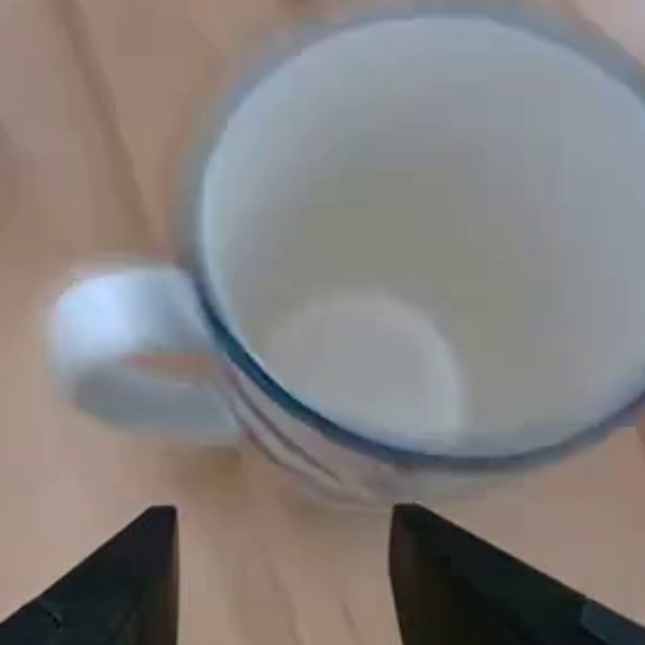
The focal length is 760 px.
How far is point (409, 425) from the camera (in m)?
0.222
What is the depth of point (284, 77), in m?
0.136
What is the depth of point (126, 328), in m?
0.132
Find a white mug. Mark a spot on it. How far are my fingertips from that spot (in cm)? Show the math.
Where the fingertips would meet: pixel (295, 532), depth: about 10.9 cm
White mug: pixel (358, 302), depth: about 23.3 cm
Forward = object depth - fingertip depth = 23.3 - 10.9 = 12.4 cm
Right of the fingertips: about 3.1 cm
Down from the fingertips: about -5.0 cm
Straight-line distance = sqrt(forward^2 + right^2 + down^2) = sqrt(12.4^2 + 3.1^2 + (-5.0)^2) = 13.7 cm
